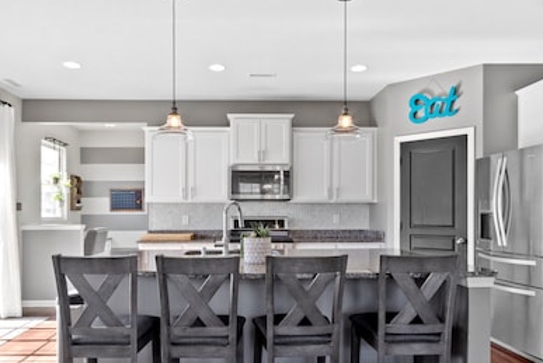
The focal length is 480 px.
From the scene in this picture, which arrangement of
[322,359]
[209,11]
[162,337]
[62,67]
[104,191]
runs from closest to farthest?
1. [162,337]
2. [322,359]
3. [209,11]
4. [62,67]
5. [104,191]

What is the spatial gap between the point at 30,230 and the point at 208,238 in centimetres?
219

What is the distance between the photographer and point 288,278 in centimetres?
234

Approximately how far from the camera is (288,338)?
241 centimetres

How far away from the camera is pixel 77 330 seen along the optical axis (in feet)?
7.76

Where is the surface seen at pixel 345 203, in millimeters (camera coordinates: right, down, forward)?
(954, 298, 6176)

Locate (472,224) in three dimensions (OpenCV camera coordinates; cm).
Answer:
(196, 43, 470)

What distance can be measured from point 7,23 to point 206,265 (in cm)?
267

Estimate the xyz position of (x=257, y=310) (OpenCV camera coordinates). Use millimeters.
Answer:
(-95, 859, 3117)

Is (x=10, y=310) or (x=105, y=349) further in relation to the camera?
(x=10, y=310)

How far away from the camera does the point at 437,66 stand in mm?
4820

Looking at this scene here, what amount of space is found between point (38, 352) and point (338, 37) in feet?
12.1

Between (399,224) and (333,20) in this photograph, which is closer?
(333,20)

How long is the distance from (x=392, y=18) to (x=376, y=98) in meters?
2.42

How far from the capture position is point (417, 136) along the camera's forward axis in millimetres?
5253

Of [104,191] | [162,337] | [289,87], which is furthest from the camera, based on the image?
[104,191]

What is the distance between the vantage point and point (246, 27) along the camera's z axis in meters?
3.76

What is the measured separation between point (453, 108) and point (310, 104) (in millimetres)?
1864

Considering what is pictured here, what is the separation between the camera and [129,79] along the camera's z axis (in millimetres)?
5147

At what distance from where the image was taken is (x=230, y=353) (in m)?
2.35

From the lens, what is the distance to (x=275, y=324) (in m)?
2.66

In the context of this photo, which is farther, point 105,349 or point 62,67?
point 62,67

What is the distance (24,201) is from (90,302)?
13.7 ft
